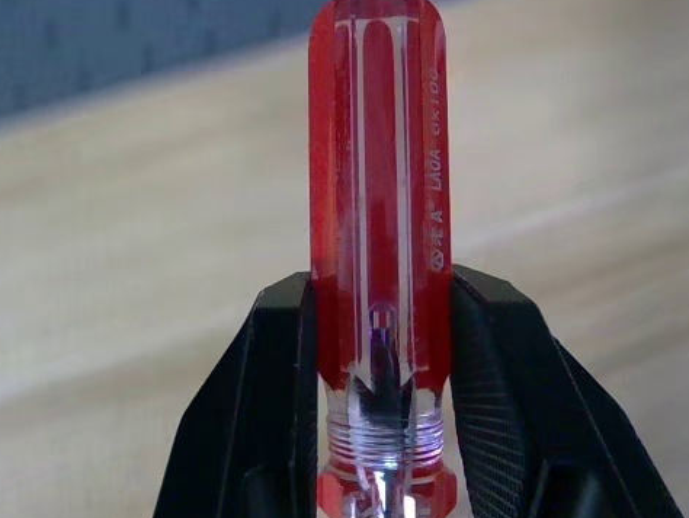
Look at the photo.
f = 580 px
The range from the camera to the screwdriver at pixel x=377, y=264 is 92 mm.
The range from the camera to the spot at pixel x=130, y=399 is 185 mm.
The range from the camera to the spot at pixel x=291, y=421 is 66 mm.
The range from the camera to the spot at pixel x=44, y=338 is 192 mm.
